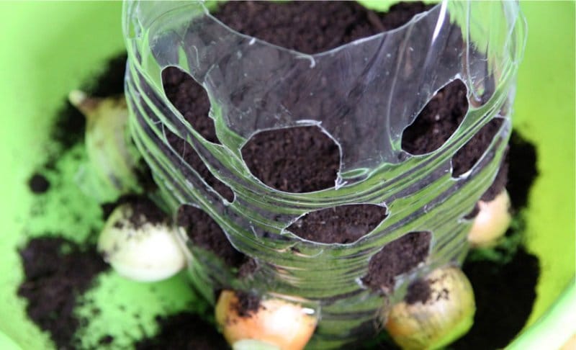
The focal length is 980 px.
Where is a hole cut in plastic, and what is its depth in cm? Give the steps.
Position in the image: (339, 223)
Edges: (288, 230), (387, 215)
Apparent size = sqrt((387 - 288)^2 + (230 - 215)^2) = 100 px
Physical size: about 4.0 cm
Distance = focal length * physical size / apparent size = 980 * 4.0 / 100 = 39.2 cm
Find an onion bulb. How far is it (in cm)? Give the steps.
Position in the image: (140, 247)
Edges: (102, 230), (183, 267)
Apparent size = sqrt((183 - 102)^2 + (267 - 230)^2) = 89 px
Physical size: about 4.0 cm
Distance = focal length * physical size / apparent size = 980 * 4.0 / 89 = 44.0 cm
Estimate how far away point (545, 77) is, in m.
0.461
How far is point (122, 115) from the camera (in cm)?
45.9
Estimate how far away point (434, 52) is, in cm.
37.6
